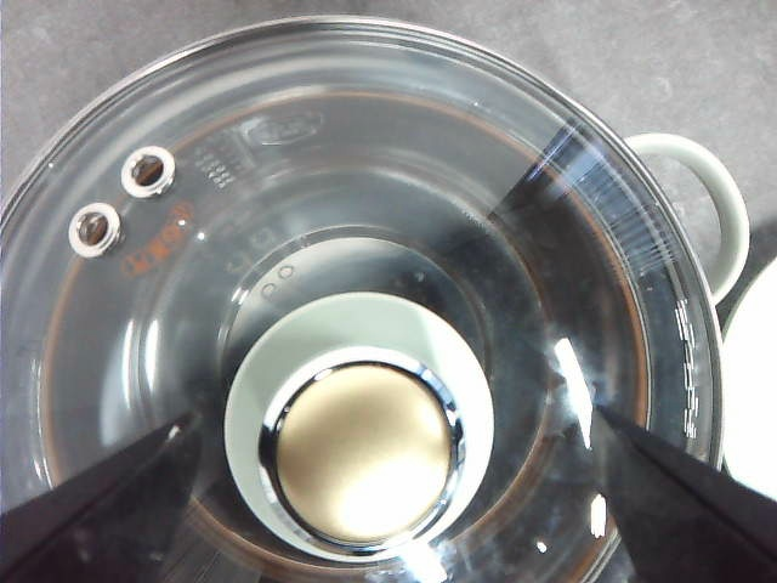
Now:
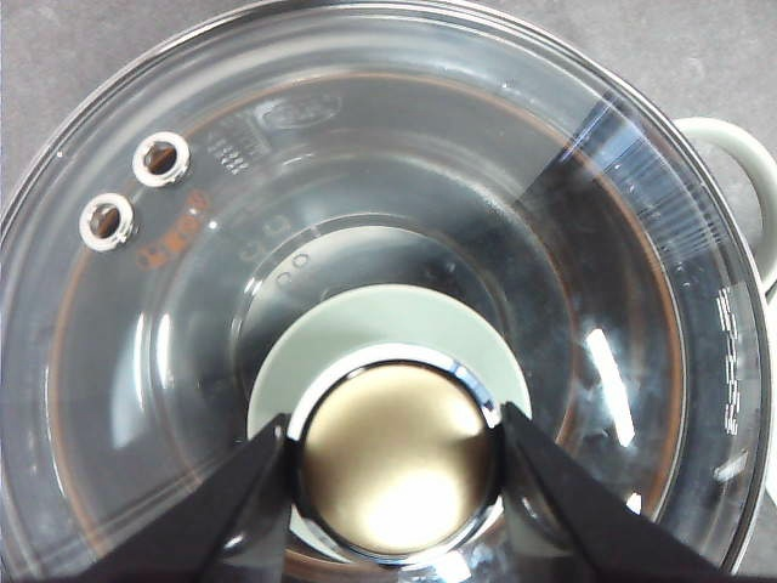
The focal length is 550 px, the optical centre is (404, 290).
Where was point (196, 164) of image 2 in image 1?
[181, 177]
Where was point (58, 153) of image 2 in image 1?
[48, 166]
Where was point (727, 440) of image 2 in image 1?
[686, 442]
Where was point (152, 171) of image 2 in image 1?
[139, 183]
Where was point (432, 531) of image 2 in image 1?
[399, 521]
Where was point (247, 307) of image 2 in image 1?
[233, 317]
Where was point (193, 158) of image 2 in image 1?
[179, 171]
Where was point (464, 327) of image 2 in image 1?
[433, 329]
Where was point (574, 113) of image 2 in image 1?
[542, 133]
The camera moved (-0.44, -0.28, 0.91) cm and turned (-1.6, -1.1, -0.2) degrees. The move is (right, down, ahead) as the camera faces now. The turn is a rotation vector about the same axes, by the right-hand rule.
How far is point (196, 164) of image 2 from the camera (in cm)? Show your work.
Same point in image 1: (181, 177)
Lens distortion: small
With the camera's turn undone = (181, 177) rotated by (1.6, 1.1, 0.2) degrees = (192, 161)
Parallax in x = 192 - 196 = -4 px, too small to triangulate
Depth by eye: about 17.0 cm
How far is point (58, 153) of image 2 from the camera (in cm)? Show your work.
Same point in image 1: (48, 166)
Lens distortion: small
With the camera's turn undone = (48, 166) rotated by (1.6, 1.1, 0.2) degrees = (61, 150)
Parallax in x = 61 - 58 = 3 px, too small to triangulate
Depth by eye: about 15.8 cm
